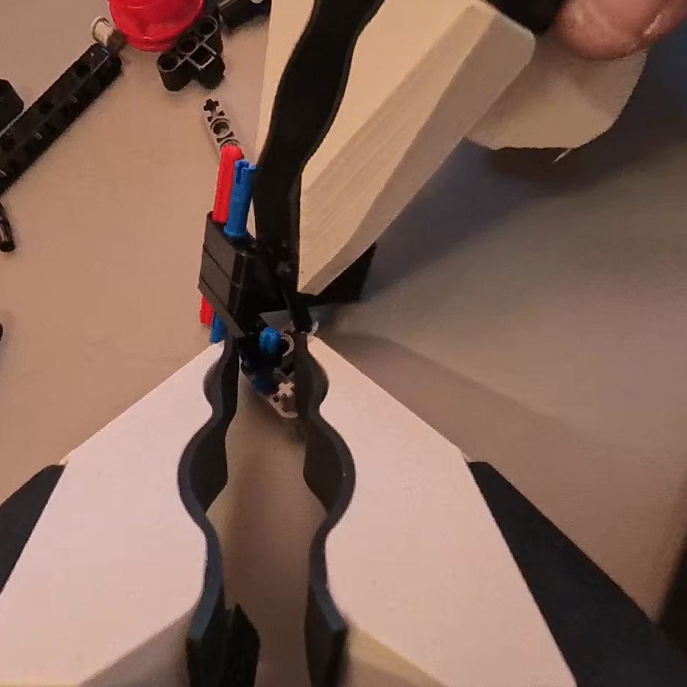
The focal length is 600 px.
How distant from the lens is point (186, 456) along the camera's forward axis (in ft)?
0.301

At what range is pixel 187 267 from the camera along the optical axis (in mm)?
172

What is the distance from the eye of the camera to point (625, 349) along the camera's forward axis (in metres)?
0.165

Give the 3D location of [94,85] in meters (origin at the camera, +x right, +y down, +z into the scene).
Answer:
(-0.078, -0.078, 0.188)

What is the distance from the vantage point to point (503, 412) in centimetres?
15.9

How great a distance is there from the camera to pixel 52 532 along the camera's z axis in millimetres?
75

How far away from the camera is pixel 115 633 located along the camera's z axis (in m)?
0.063

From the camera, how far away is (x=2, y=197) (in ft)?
0.590

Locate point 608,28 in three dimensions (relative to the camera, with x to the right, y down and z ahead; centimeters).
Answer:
(3.9, -4.7, 10.5)

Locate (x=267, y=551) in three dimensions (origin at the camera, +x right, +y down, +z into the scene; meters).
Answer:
(-0.020, 0.053, 0.147)

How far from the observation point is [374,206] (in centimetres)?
12.3

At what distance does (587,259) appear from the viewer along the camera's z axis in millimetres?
173
